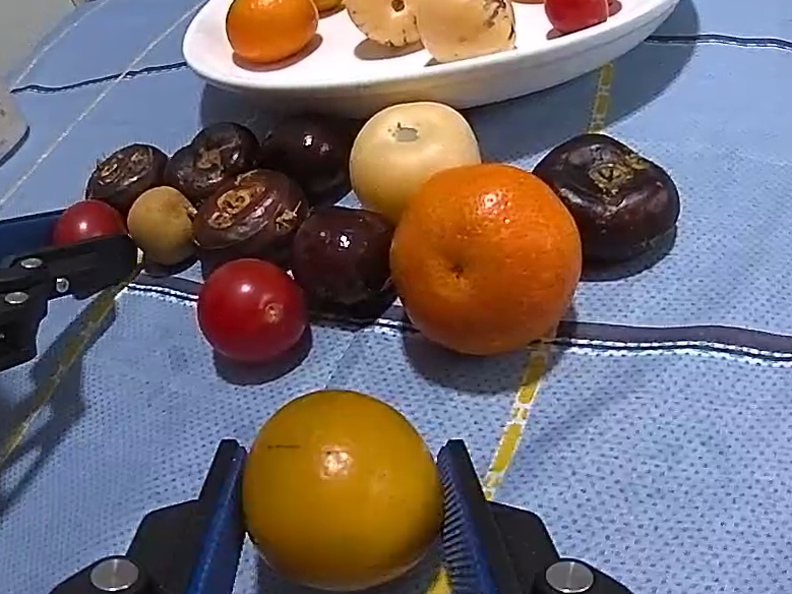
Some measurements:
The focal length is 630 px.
Q: Which way would a fan aimed from the big orange near [484, 246] at the red tomato near [252, 310] push the air, left or right as seen by the camera?
A: left
Q: If you crop this photo from the top edge downward, is the smaller tomato near [88, 219] the last of the two to be cut away, compared with the red tomato near [252, 310]?
A: no
Q: If y grows downward from the top of the photo, does the red tomato near [252, 310] have a smaller y than the smaller tomato near [88, 219]?
A: no
Q: Suppose the robot spins its wrist half a turn around the camera's viewing axis. Would the red tomato near [252, 310] then appear left or right of the big orange near [484, 246]?
A: right
